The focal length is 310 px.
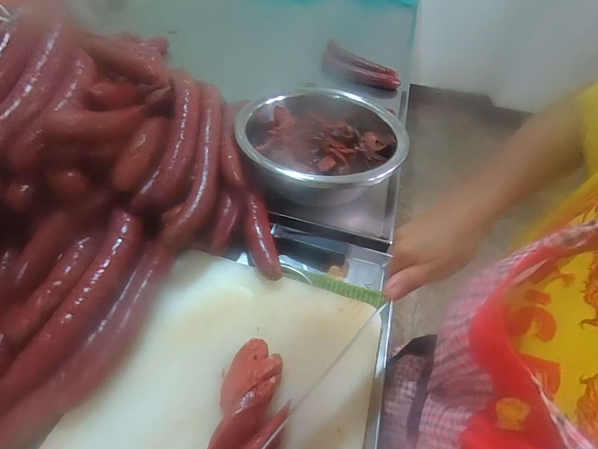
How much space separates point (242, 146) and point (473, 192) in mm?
324

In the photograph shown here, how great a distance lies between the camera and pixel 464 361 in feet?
0.721

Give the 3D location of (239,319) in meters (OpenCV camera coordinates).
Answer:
(-0.076, 0.121, 0.397)

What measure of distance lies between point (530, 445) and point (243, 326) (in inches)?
11.67

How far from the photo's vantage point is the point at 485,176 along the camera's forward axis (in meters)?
0.316

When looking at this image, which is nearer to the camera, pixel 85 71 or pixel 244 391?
pixel 244 391

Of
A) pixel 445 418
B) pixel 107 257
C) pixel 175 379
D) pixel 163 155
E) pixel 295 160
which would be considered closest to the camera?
pixel 445 418

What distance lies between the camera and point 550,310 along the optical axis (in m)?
0.195

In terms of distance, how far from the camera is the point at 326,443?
0.315 meters

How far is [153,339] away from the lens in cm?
37.5

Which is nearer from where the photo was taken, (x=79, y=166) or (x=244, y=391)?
(x=244, y=391)

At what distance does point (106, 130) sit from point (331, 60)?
771 millimetres

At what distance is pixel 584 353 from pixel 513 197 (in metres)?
0.169

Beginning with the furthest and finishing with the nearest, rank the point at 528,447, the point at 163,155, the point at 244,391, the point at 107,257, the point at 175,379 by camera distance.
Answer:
the point at 163,155 > the point at 107,257 > the point at 175,379 > the point at 244,391 > the point at 528,447

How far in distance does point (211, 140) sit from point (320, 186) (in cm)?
18.2

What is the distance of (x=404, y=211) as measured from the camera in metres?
1.867

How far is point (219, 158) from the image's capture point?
47.2cm

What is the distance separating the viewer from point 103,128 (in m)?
0.404

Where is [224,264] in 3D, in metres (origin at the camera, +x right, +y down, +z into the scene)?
(-0.107, 0.057, 0.450)

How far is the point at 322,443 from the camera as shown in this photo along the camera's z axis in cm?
31.4

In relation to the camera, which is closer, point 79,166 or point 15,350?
point 15,350

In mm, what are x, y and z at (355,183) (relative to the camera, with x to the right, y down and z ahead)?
(82, -59, 456)

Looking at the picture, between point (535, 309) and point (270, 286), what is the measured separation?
0.984ft
